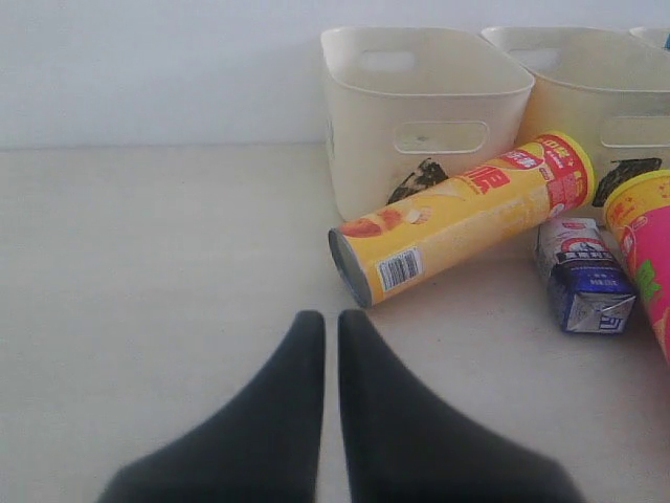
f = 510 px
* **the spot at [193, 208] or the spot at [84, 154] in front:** spot at [193, 208]
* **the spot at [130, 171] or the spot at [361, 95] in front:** spot at [361, 95]
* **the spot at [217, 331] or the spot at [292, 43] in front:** spot at [217, 331]
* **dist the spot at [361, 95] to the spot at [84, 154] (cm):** 41
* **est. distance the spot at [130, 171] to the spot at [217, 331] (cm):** 30
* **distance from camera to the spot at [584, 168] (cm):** 40
